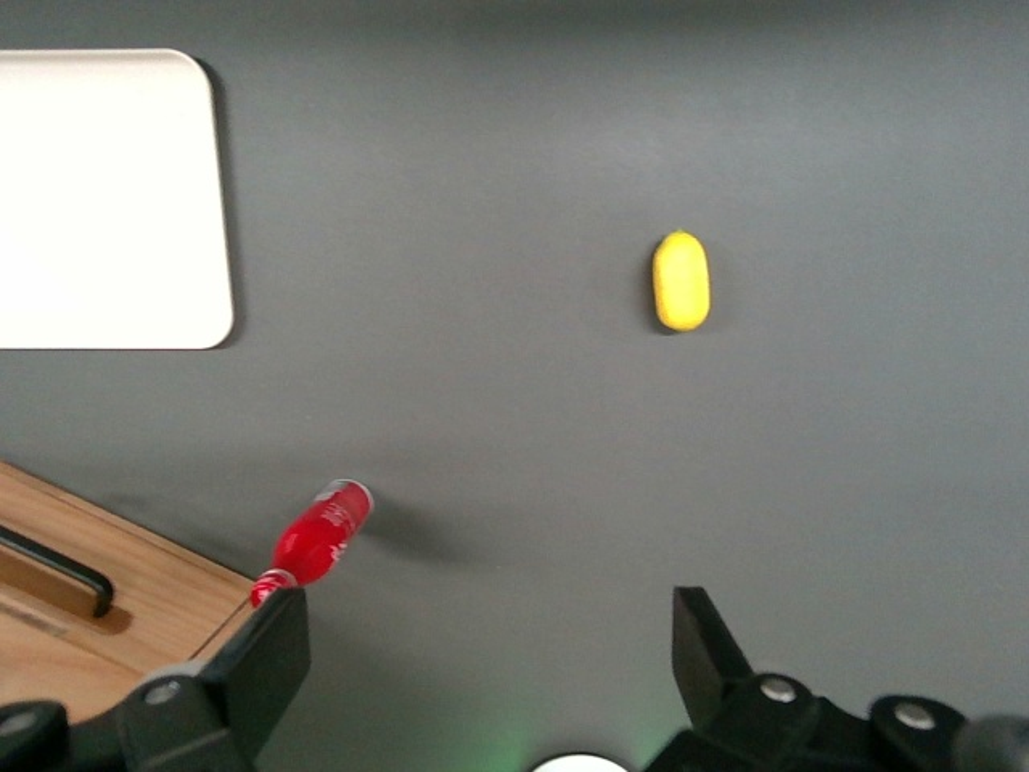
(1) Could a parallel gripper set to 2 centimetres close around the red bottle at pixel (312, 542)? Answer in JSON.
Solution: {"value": false}
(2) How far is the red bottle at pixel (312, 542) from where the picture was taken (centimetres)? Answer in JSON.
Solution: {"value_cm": 51.6}
